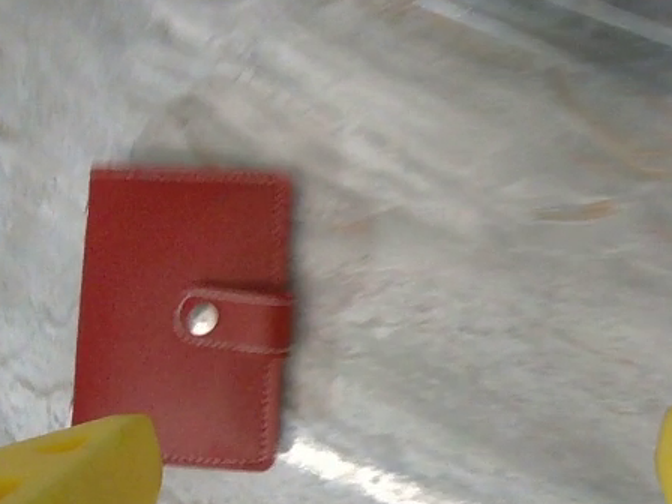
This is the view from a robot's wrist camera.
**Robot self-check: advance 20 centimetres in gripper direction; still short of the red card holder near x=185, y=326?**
No

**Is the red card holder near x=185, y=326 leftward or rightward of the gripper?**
Left

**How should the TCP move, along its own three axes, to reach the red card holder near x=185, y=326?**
Left 7.5 centimetres, then down 4.7 centimetres, then forward 9.6 centimetres

